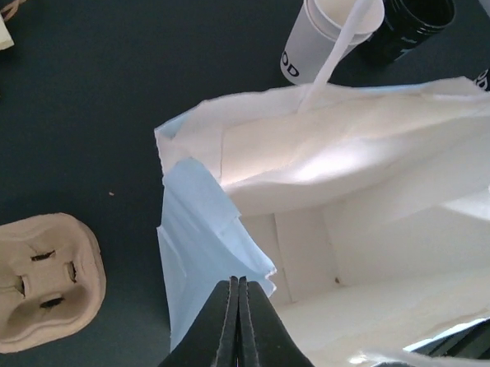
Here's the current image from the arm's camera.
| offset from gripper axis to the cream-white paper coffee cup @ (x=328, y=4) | right 9.6cm; up 9.9cm |
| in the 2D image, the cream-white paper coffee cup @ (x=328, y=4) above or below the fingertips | above |
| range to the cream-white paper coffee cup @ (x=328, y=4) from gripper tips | 36.3cm |
